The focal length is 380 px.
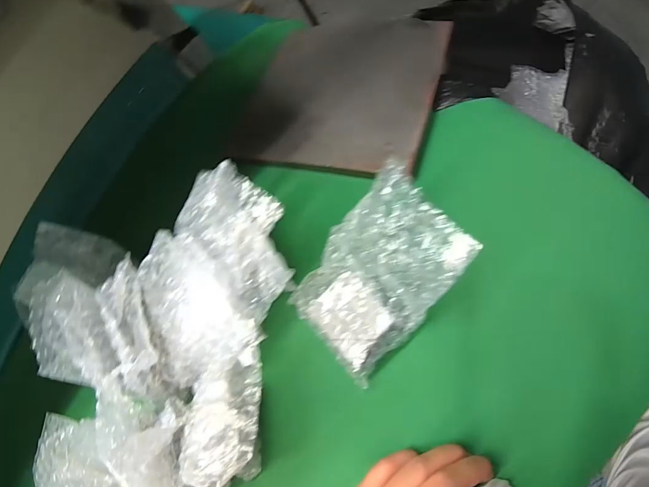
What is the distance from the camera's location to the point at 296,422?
0.251 metres

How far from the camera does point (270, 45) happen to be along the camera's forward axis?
0.426 meters

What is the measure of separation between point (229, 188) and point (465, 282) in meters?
0.168

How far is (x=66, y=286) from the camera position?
23.7cm

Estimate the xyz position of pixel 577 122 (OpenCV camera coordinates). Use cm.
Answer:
(33.2, -16.6, 39.7)

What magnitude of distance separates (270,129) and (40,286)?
25.2 centimetres

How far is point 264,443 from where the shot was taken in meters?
0.251

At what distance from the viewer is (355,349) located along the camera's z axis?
0.232 meters

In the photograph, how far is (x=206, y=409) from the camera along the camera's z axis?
19.2cm

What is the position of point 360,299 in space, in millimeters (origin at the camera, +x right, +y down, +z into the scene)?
(24, 36, 247)

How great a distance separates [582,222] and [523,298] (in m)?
0.070

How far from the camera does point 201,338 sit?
24.5 centimetres

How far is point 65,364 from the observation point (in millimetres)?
221

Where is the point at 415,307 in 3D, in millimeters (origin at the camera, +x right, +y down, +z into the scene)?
(58, 40, 235)

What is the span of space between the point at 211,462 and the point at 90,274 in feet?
0.762

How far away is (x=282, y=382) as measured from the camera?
0.869ft
